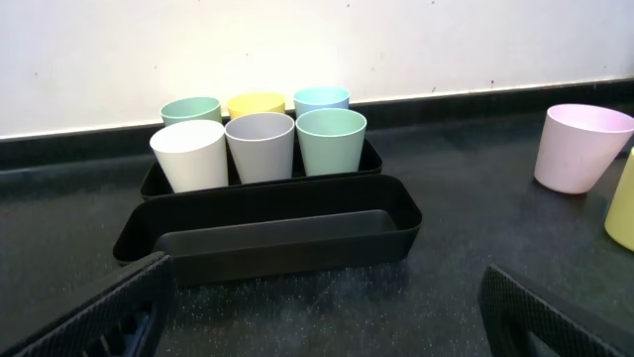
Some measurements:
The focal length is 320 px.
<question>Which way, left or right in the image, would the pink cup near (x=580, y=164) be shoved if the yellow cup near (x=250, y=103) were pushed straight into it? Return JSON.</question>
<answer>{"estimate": "right"}</answer>
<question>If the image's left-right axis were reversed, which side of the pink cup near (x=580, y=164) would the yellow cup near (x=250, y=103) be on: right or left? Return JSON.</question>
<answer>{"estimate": "right"}</answer>
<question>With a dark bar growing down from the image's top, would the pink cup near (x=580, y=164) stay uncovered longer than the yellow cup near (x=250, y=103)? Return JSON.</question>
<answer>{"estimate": "yes"}</answer>
